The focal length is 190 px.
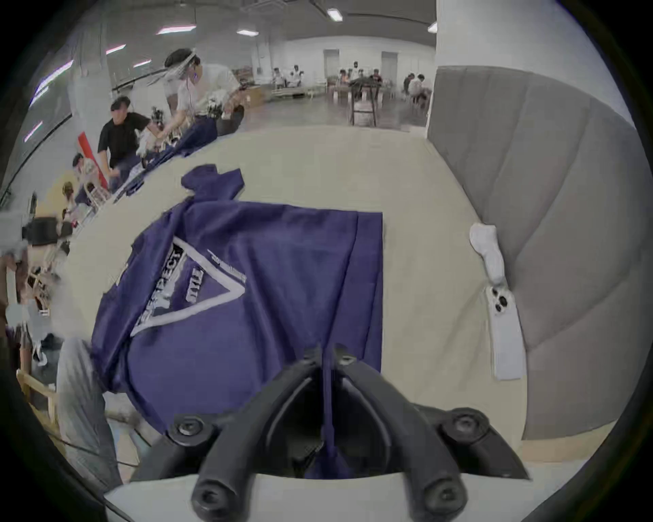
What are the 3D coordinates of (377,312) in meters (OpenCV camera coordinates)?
(0.069, 0.070, 0.253)

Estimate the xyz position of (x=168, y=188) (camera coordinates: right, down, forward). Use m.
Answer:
(-0.594, -0.275, 0.534)

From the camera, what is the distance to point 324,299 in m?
0.265

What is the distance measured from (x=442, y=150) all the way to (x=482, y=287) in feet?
1.928

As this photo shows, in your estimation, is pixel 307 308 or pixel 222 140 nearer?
pixel 307 308

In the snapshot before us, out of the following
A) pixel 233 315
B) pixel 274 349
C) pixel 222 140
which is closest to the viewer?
pixel 274 349

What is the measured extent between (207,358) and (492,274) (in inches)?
18.77

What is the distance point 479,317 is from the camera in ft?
0.767

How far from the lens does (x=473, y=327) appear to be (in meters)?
0.226

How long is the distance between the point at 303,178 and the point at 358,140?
36.9 cm

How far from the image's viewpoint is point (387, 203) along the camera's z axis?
0.397 meters

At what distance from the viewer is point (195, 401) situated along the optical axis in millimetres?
176

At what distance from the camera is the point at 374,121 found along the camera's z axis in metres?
2.404

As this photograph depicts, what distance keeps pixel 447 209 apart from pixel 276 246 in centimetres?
38.6

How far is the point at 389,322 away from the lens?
245mm

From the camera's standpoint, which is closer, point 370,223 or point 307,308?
point 307,308

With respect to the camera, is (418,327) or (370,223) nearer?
(418,327)

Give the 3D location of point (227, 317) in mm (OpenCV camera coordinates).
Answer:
(-146, 83, 254)

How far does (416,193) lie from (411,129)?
308.2 cm

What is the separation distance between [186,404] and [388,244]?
40.7cm

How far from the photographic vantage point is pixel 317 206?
39.4cm

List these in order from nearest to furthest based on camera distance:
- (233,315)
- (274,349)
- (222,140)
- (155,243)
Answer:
(274,349), (233,315), (155,243), (222,140)

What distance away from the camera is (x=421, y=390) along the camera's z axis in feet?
0.614
